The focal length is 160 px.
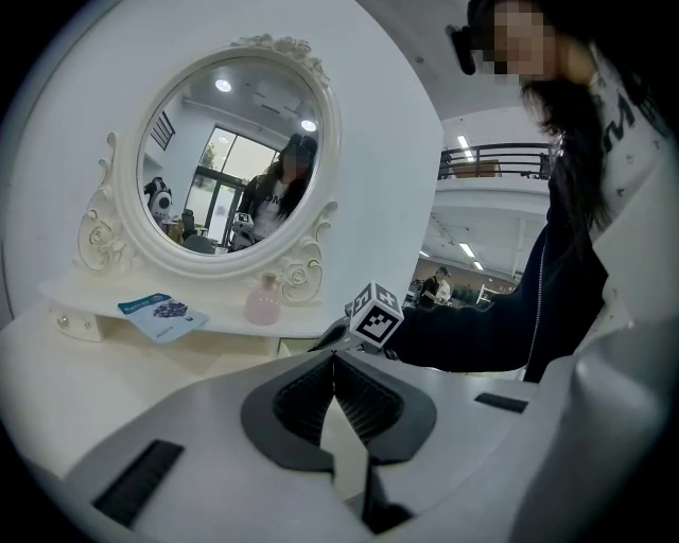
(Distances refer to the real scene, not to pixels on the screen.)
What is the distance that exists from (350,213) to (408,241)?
38.4cm

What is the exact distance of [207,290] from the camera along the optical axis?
1.002ft

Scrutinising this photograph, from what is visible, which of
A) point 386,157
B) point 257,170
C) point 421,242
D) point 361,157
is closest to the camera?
point 257,170

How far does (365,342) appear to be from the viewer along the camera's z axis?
254mm

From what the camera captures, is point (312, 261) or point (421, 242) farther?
point (421, 242)

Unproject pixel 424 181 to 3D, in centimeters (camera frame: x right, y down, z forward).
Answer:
(44.3, -45.1, 69.5)

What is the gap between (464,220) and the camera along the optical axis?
2717mm

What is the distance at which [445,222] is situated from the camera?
3.314m

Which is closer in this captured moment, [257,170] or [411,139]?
[257,170]

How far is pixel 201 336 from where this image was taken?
0.259m

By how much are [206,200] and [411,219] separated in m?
0.766

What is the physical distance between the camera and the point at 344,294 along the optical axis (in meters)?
0.567

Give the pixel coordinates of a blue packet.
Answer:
(162, 316)

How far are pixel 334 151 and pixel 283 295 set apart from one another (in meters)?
0.425

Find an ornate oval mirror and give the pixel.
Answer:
[228,160]

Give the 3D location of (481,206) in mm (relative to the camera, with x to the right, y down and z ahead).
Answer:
(2143, -961, 1826)

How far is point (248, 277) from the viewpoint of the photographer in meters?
0.357

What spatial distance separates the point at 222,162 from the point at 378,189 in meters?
0.486

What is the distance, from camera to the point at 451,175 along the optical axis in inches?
96.58

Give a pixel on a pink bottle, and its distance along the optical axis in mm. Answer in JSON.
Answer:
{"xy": [262, 303], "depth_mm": 312}
